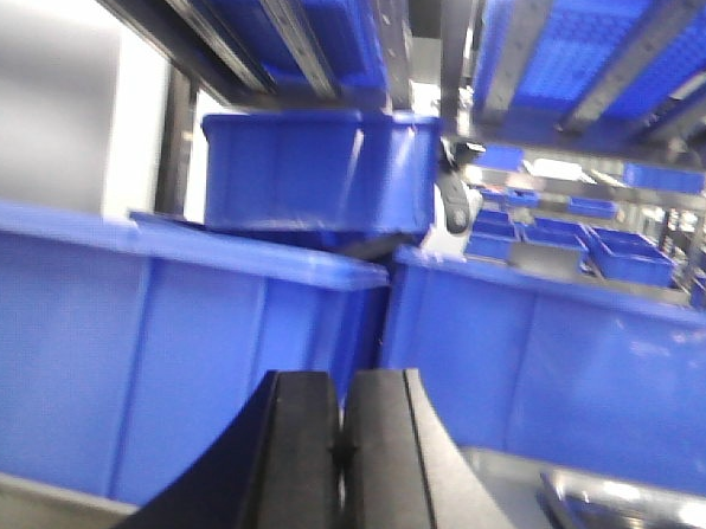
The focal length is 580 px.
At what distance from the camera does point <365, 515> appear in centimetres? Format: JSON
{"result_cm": 7.7}
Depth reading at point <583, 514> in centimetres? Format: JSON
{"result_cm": 48.4}
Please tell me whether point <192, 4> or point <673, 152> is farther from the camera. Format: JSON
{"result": "point <673, 152>"}
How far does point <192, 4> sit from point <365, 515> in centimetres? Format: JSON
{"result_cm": 85.4}
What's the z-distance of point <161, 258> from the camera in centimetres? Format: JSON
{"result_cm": 32.1}
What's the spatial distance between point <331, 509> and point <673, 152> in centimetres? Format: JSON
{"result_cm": 118.6}
